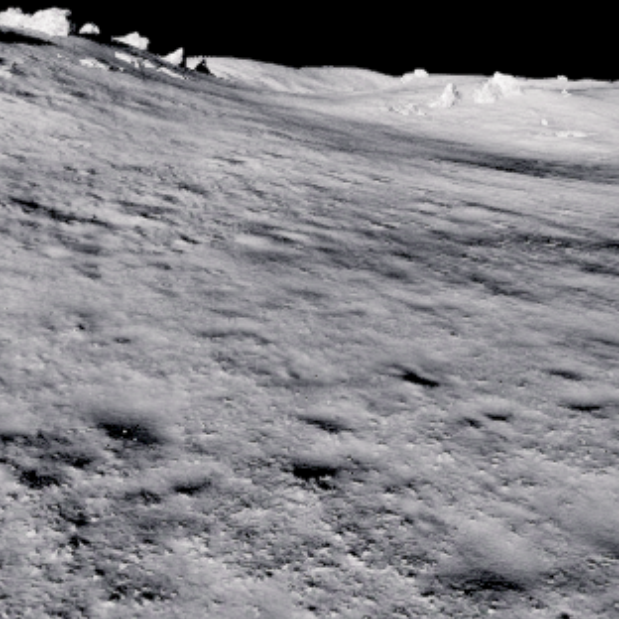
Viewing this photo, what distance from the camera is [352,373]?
30.7 feet

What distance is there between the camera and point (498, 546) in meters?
5.95

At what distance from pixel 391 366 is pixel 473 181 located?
2065 centimetres

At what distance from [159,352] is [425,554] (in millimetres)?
5471

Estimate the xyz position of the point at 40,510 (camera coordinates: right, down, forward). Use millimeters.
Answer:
(-2571, 1945, 6284)

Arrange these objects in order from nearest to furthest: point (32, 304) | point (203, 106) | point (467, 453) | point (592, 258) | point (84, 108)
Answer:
point (467, 453) < point (32, 304) < point (592, 258) < point (84, 108) < point (203, 106)

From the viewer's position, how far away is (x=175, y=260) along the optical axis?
47.0ft

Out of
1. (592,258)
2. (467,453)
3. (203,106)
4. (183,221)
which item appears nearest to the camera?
(467,453)

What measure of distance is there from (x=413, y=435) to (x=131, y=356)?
14.6ft

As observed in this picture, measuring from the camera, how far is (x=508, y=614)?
5.18 m

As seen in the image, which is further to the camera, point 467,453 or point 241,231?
point 241,231

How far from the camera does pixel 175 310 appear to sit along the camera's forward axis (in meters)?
11.5

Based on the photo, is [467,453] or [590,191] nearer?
[467,453]

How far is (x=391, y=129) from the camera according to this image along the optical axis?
55066 mm

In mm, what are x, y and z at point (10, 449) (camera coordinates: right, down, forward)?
(-3290, 1556, 7259)

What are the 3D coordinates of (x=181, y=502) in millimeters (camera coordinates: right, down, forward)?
(-1265, 1945, 6458)

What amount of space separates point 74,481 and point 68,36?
213 feet

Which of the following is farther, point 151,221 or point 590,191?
point 590,191

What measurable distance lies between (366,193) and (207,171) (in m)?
6.26

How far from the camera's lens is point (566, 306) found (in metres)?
12.7

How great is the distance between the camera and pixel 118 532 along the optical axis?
6022mm

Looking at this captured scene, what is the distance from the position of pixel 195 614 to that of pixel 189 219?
13.9 metres

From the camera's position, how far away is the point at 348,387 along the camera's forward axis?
8944mm
